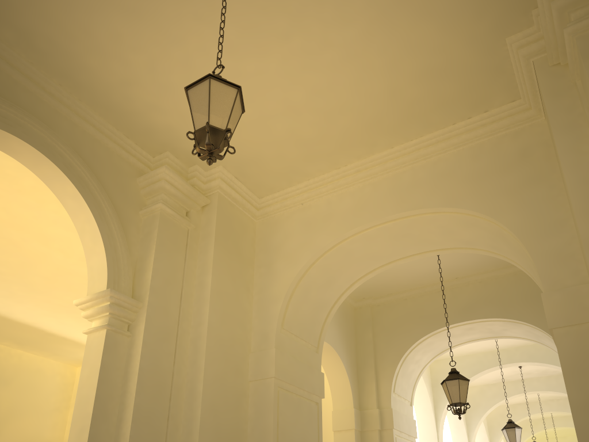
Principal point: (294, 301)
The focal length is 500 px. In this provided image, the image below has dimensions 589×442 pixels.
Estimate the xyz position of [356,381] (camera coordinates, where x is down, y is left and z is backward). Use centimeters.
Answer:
(179, -140, -1128)

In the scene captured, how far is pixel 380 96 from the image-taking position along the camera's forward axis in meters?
6.37

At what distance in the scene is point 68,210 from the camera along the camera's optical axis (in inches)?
252

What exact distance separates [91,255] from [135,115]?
195cm

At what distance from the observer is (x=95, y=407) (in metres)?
5.71

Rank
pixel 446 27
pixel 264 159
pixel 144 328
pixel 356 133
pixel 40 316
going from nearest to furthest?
pixel 446 27 → pixel 144 328 → pixel 356 133 → pixel 264 159 → pixel 40 316

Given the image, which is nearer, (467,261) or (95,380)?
(95,380)

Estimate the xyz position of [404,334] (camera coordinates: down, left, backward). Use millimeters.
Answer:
(742, -2448, -11252)

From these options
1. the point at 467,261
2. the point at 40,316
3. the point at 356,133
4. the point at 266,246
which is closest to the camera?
the point at 356,133

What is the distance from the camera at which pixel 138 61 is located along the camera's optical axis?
590cm

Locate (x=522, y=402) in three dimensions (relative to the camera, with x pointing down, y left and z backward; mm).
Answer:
(4229, -9594, -21189)

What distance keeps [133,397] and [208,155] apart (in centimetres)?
334

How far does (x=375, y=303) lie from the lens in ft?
39.0

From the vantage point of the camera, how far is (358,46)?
18.7 ft

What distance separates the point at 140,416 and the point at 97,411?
19.0 inches

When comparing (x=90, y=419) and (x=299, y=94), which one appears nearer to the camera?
(x=90, y=419)

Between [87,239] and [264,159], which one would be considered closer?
[87,239]

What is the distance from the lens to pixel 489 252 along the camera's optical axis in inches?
294

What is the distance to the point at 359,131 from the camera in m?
6.93

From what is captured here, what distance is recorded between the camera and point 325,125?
22.4ft

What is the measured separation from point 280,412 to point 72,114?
479cm

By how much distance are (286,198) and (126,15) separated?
3.50 m

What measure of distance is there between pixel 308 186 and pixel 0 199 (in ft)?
17.3
